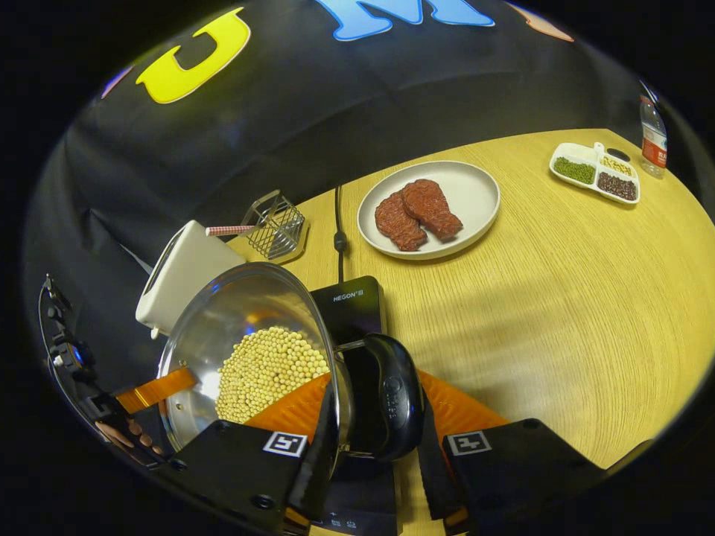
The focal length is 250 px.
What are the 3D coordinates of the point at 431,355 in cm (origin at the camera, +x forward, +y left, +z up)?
(21.4, -7.3, -9.9)

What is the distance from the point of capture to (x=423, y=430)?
0.238ft

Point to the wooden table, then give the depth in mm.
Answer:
(567, 298), 167 mm

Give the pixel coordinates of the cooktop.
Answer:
(353, 305)

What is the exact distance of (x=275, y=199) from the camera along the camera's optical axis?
384 mm

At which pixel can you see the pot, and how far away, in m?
(243, 317), 0.238 m

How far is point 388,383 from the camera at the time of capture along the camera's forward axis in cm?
9.8

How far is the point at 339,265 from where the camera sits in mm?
319

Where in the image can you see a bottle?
(651, 141)

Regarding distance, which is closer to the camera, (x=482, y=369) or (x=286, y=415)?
(x=286, y=415)

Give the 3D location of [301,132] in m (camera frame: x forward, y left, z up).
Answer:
(0.411, 0.122, 0.316)

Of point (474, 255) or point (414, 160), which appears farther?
point (414, 160)

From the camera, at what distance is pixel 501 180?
11.83 inches

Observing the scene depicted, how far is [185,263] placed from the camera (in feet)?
1.085

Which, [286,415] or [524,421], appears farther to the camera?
[286,415]

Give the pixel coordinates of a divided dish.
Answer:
(593, 175)

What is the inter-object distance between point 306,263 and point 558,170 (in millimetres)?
444

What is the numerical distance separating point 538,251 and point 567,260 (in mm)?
38

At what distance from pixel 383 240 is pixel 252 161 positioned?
393 millimetres

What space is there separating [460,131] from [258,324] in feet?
1.734

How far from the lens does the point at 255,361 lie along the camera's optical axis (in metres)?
0.214

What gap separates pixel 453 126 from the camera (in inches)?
15.02
